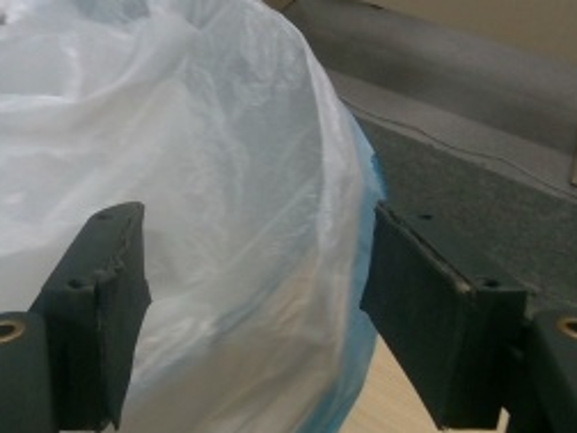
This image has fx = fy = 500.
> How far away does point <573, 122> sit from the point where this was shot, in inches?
Roughly 70in
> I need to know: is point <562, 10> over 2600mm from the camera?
No
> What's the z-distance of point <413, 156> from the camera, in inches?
Roughly 61in
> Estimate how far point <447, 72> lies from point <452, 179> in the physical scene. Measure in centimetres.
Roughly 57cm
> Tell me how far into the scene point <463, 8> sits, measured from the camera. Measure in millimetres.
Roughly 1364mm
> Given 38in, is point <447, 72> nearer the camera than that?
No
